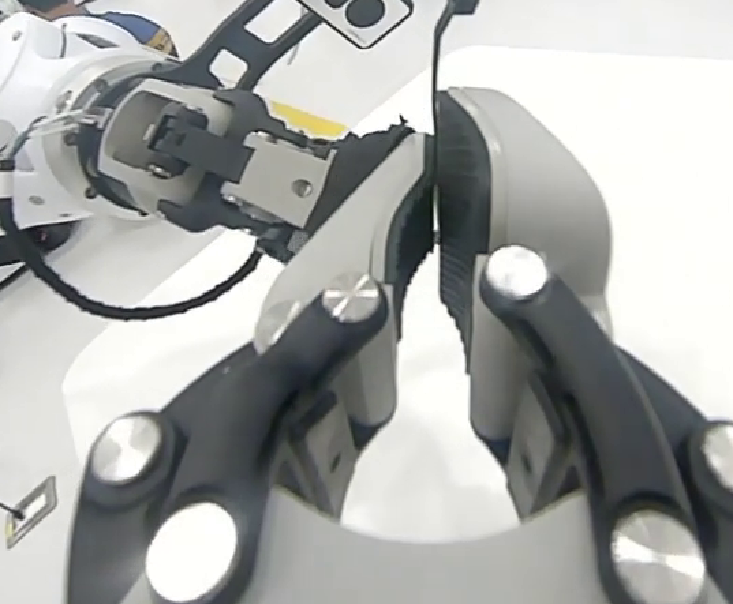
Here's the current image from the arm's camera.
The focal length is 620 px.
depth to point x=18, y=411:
2.13 metres
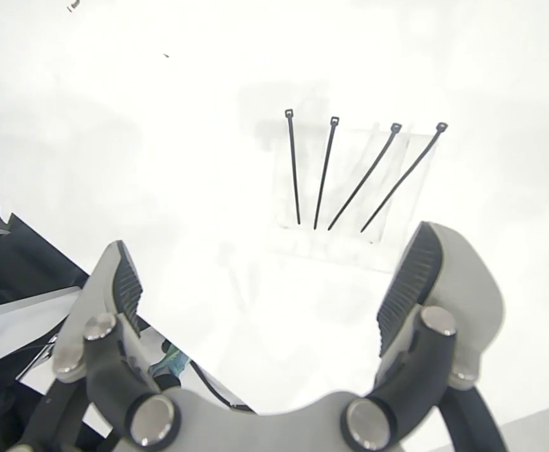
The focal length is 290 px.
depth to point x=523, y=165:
0.20 metres
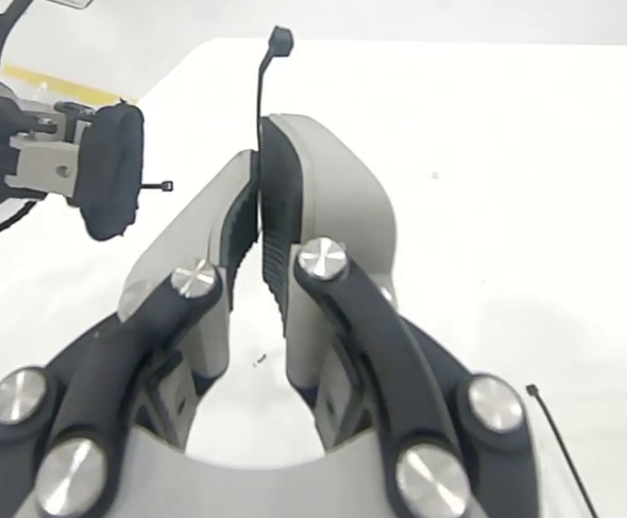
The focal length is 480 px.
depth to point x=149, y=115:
0.66 metres
